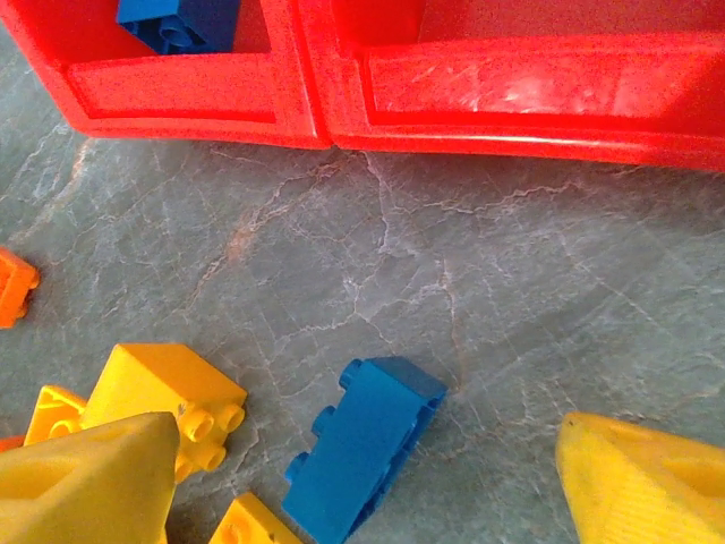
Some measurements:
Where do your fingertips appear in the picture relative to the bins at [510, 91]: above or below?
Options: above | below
below
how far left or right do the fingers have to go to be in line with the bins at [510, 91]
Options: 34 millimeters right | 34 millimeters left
34 millimeters right
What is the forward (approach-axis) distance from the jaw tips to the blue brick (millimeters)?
12 millimeters
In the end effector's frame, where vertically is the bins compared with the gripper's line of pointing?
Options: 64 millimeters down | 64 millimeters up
64 millimeters up
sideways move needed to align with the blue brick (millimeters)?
2 millimeters left
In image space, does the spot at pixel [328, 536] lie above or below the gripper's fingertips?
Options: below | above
below
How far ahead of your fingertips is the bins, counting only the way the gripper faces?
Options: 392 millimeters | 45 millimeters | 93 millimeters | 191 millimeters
45 millimeters
